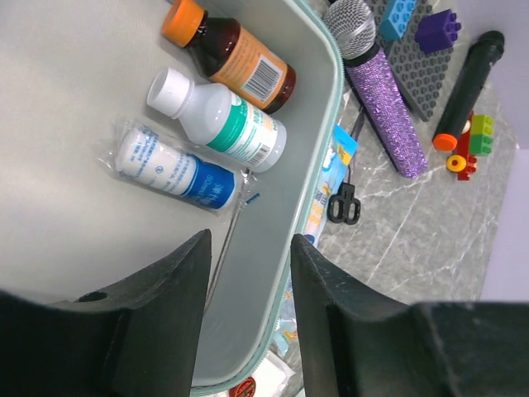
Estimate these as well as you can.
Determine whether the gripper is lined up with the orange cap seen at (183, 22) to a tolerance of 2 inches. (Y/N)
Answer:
N
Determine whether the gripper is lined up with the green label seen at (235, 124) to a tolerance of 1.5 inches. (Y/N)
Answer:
Y
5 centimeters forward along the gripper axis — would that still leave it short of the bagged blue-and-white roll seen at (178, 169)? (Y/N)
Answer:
Y
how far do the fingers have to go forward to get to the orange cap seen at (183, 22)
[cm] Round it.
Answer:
Estimated 14 centimeters.
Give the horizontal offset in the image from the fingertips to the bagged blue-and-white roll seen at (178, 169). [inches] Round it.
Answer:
Looks like 2 inches to the left.
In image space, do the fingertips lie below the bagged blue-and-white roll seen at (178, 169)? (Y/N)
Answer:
Y.
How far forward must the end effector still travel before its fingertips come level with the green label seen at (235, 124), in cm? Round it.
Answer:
Approx. 10 centimeters.
